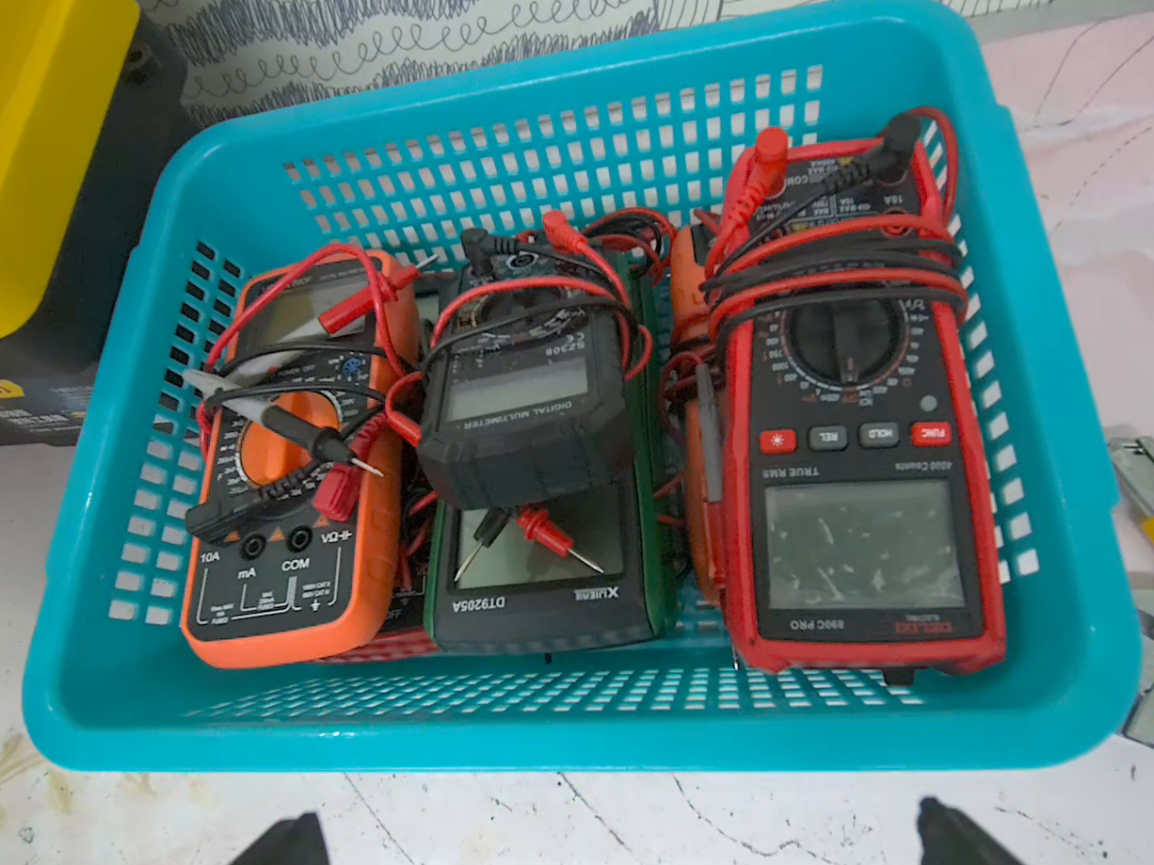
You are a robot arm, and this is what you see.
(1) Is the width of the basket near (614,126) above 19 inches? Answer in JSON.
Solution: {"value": false}
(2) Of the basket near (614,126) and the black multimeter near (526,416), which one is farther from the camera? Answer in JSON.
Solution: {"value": "basket"}
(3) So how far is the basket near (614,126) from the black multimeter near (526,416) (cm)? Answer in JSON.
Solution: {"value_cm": 16}
